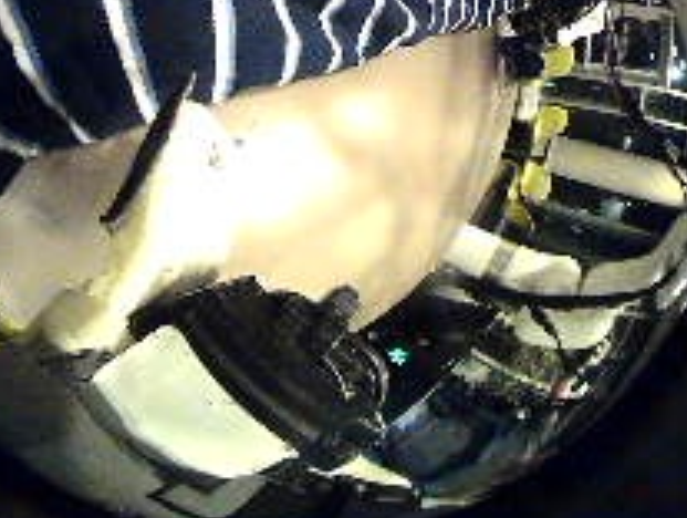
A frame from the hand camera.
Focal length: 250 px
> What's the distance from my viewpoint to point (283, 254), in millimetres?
187
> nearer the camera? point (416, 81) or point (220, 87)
point (220, 87)
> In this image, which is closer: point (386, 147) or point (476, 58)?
point (386, 147)
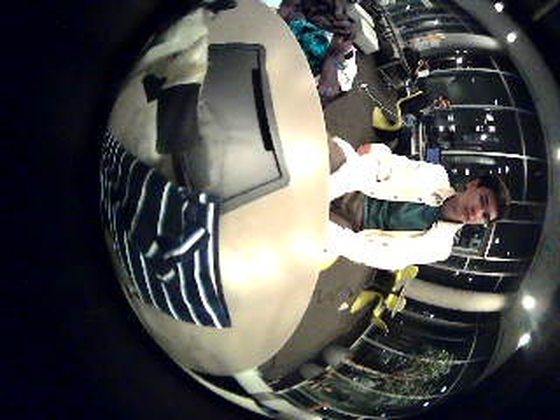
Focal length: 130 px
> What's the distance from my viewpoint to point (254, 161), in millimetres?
146
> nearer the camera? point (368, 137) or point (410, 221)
point (410, 221)
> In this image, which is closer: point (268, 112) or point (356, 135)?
point (268, 112)
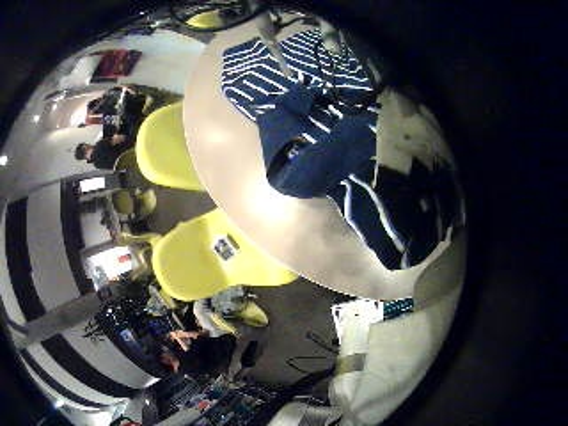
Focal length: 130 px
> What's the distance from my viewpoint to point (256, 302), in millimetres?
1401
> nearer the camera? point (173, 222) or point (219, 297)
point (219, 297)
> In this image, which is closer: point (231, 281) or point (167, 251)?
point (167, 251)
